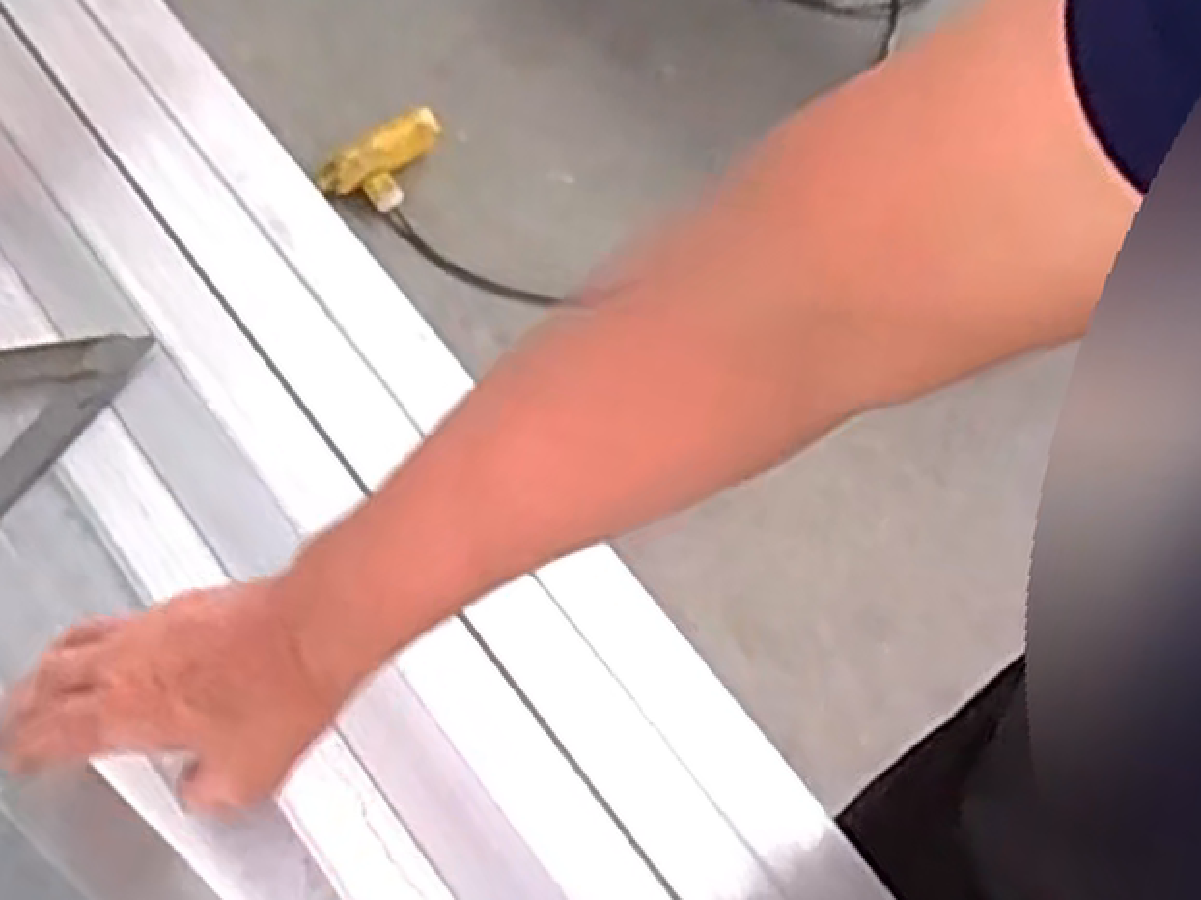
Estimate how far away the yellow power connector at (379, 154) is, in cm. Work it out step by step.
Edges: (419, 106), (360, 204)
Real span ~ 13.6 cm
Span in pixels = sqrt((419 - 360)**2 + (204 - 106)**2) = 114 px
Focal length ~ 1330 px
Distance = focal length * real span / span in pixels = 1330 * 13.6 / 114 = 158.7 cm
